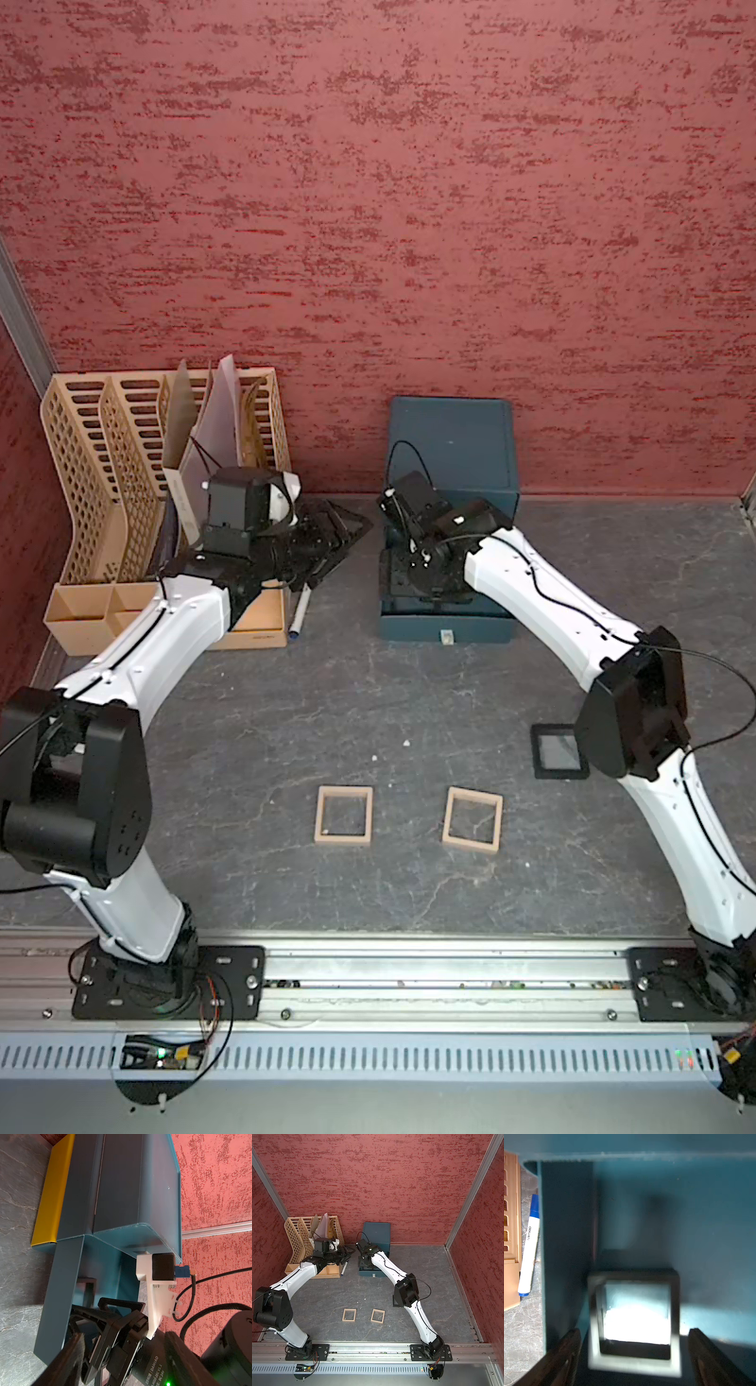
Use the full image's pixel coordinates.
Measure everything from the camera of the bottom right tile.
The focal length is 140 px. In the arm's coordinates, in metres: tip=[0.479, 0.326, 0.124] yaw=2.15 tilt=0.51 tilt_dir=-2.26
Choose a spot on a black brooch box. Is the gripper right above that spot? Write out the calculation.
Black brooch box: at (633, 1321)
Where the gripper would land: (638, 1318)
Gap right in the picture ≈ -0.005 m
Gap up in the picture ≈ -0.003 m
Picture right, in the arm's axes = (cos(yaw), sin(yaw)) = (cos(2.15), sin(2.15)) = (-0.547, 0.837)
Picture up, in the arm's axes = (-sin(yaw), cos(yaw)) = (-0.837, -0.547)
Move = gap right * picture right + gap up * picture up = -0.005 * (-0.547, 0.837) + (-0.003) * (-0.837, -0.547) = (0.005, -0.003) m
Goal = tip + move = (0.479, 0.326) + (0.005, -0.003) = (0.484, 0.323) m
Length of the move = sqrt(0.005^2 + (-0.003)^2) = 0.006 m
Lined up (within 0.02 m)? 0.006 < 0.02, so yes
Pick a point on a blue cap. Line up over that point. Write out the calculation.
Blue cap: at (535, 1207)
Where the gripper would land: (638, 1318)
Gap right in the picture ≈ -0.163 m
Gap up in the picture ≈ 0.122 m
Picture right, in the arm's axes = (cos(yaw), sin(yaw)) = (cos(2.15), sin(2.15)) = (-0.547, 0.837)
Picture up, in the arm's axes = (-sin(yaw), cos(yaw)) = (-0.837, -0.547)
Move = gap right * picture right + gap up * picture up = -0.163 * (-0.547, 0.837) + 0.122 * (-0.837, -0.547) = (-0.013, -0.203) m
Goal = tip + move = (0.479, 0.326) + (-0.013, -0.203) = (0.466, 0.123) m
Length of the move = sqrt((-0.013)^2 + (-0.203)^2) = 0.203 m
Lined up before the move (within 0.02 m)? 0.203 >= 0.02, so no
